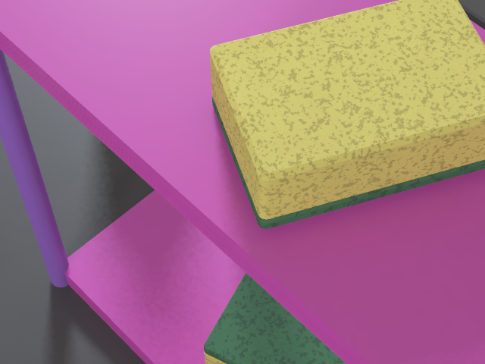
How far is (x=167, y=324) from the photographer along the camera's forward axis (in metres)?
0.62

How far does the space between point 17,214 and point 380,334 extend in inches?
15.31

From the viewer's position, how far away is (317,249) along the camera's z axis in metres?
0.38

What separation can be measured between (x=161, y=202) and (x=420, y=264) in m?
0.32

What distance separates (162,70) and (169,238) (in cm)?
24.6

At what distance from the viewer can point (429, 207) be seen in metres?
0.39

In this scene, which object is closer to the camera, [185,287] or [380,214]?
[380,214]

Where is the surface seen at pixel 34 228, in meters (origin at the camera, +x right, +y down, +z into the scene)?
(-0.124, 0.028, 0.599)

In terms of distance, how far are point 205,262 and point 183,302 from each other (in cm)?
3.2

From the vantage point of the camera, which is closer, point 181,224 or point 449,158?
point 449,158

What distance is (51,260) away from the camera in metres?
0.63

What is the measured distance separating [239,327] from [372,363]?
0.24 meters

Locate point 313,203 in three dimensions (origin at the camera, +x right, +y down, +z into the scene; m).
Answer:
(0.027, 0.008, 0.379)

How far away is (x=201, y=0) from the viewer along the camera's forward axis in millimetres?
451

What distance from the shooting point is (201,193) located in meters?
0.39

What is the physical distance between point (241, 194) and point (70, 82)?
0.301 feet

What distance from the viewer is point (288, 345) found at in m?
0.59

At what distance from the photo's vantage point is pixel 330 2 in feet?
1.48

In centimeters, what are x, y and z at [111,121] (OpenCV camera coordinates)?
(-5.4, -2.5, 41.4)

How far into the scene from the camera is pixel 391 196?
15.47 inches

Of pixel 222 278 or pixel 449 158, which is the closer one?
pixel 449 158
